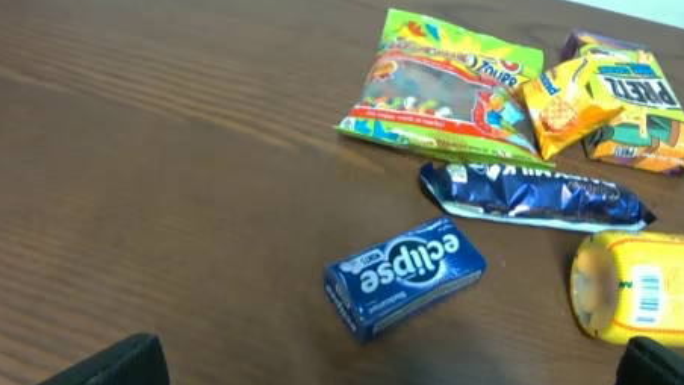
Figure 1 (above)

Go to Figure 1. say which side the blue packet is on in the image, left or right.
Right.
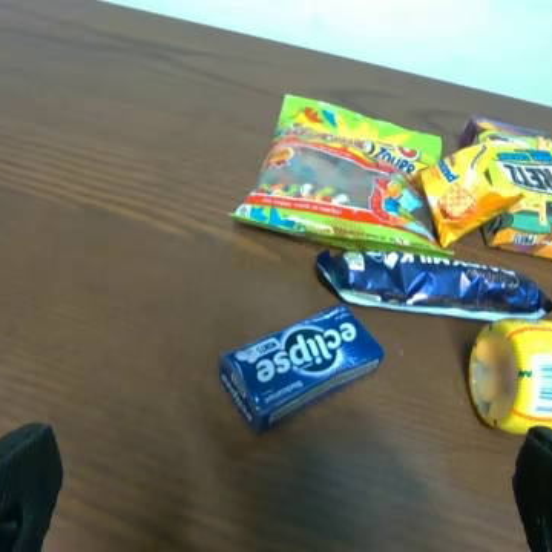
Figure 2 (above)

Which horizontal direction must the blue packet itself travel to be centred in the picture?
Left.
